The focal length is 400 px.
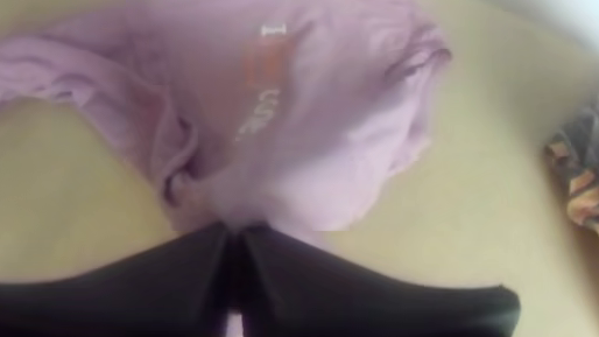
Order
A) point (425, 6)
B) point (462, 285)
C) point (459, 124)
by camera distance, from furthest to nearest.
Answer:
1. point (425, 6)
2. point (459, 124)
3. point (462, 285)

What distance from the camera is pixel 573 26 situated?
53.1 cm

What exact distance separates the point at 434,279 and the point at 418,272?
0.043ft

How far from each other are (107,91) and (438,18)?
38.9 centimetres

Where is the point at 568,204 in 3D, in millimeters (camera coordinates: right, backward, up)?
(239, -296, -38)

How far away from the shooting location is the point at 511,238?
0.295 metres

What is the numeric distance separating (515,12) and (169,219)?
0.626 metres

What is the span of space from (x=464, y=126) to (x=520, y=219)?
4.11 inches

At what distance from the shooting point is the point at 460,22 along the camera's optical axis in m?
0.447

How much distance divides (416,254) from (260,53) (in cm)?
24.7

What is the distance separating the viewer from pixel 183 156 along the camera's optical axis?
313 millimetres

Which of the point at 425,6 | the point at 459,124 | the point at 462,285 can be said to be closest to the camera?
the point at 462,285

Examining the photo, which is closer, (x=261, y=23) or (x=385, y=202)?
(x=385, y=202)

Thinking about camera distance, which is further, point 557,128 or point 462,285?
point 557,128

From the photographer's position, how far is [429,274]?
0.280 m

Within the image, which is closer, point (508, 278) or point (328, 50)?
point (508, 278)

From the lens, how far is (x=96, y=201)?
11.89 inches

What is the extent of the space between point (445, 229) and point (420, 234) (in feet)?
0.075

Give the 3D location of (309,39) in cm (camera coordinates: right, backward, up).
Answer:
(1.3, -41.1, 13.6)

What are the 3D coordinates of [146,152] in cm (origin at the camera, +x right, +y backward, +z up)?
(-12.9, -32.1, 1.2)

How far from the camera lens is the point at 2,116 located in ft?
1.137

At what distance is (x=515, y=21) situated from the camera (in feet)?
1.501

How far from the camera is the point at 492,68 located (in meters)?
0.404
